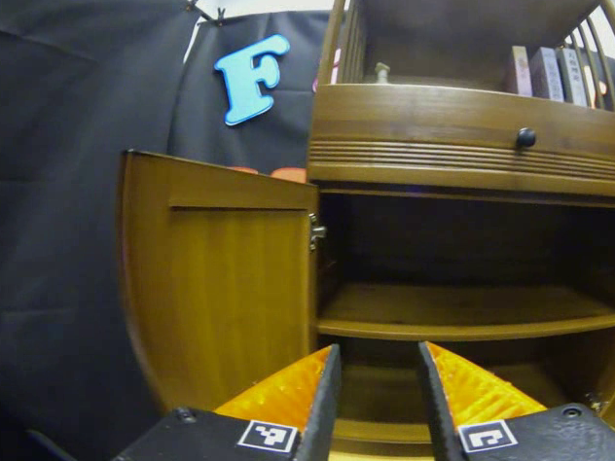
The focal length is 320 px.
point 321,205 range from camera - 42.3 cm.
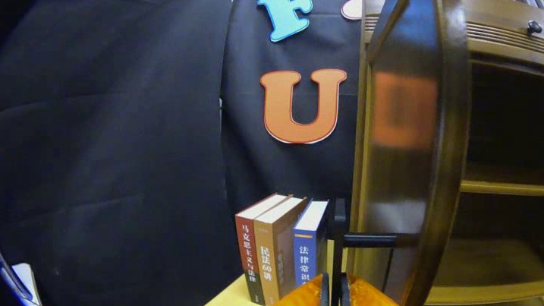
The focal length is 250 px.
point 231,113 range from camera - 89.0 cm.
